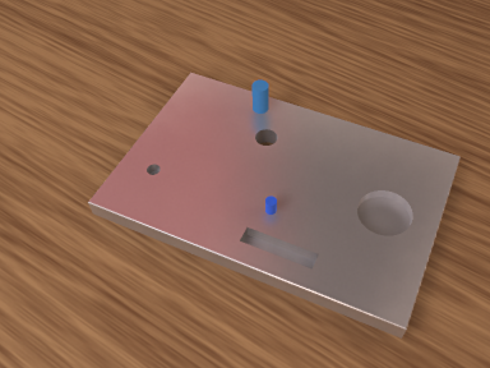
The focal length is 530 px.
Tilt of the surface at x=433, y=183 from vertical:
90°
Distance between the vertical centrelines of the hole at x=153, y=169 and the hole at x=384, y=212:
14.1cm
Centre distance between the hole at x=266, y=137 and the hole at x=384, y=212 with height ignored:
9.0cm
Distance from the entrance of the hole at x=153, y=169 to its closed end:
0.6cm
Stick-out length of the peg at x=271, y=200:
0.9cm
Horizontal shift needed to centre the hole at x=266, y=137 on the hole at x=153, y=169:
7.4cm
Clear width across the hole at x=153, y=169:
0.8cm
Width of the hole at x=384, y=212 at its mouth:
3.2cm
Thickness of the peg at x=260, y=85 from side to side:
1.1cm
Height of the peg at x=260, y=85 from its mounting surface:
2.0cm
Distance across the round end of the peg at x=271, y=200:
0.7cm
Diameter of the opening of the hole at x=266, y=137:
1.4cm
